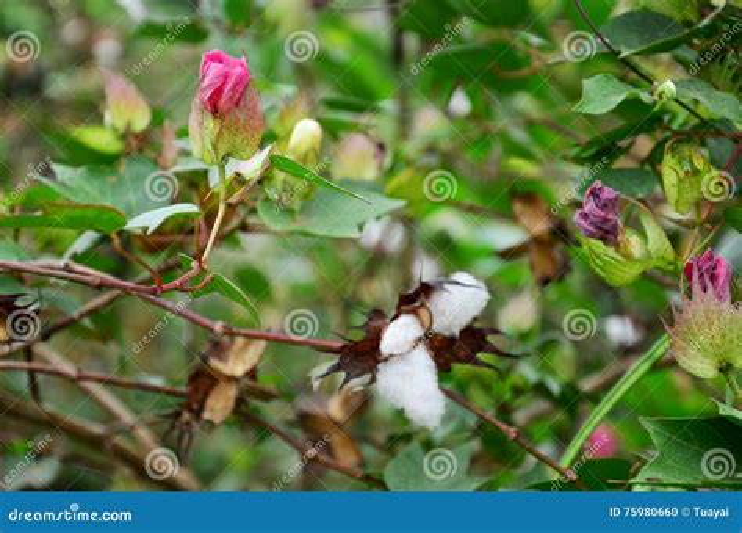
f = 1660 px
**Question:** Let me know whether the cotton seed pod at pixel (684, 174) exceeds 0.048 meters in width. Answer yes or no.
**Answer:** no

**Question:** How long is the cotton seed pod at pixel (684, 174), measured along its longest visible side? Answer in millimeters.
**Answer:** Somewhere around 34 millimeters.

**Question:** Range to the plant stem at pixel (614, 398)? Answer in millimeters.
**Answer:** I'd estimate 823 millimeters.

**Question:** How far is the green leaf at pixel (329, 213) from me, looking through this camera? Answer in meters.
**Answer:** Its depth is about 0.88 meters.

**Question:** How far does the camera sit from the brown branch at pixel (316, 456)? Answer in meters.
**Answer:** 0.95 meters, roughly.

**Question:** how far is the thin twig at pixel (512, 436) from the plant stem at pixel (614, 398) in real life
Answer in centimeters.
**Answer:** Approximately 5 centimeters.

